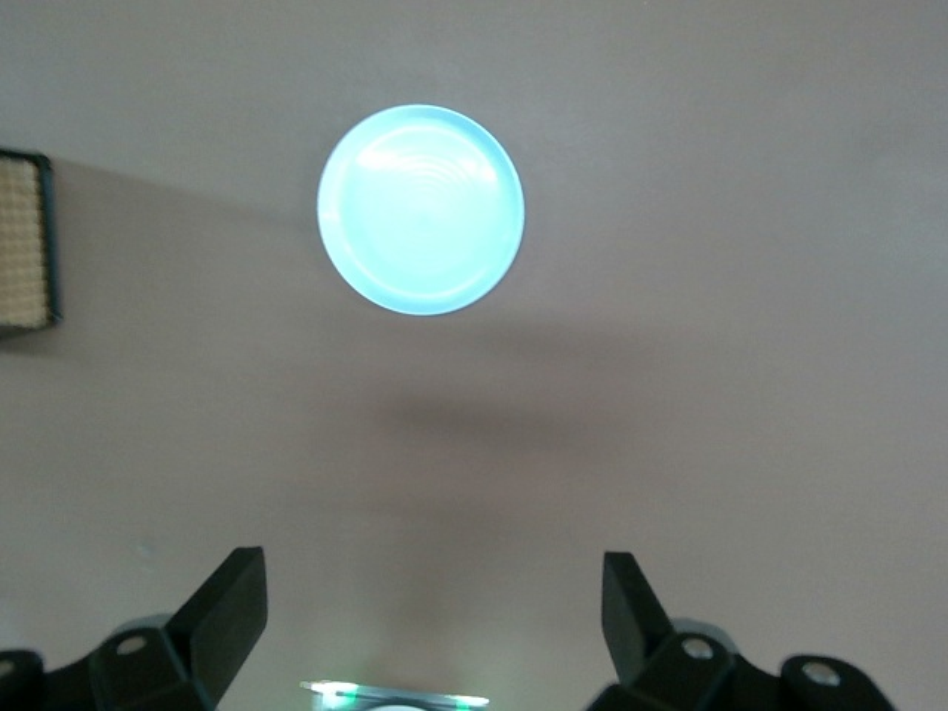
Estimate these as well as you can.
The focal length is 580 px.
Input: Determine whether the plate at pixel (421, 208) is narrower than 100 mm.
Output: No
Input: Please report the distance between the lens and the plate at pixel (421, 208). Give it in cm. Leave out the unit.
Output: 52.9
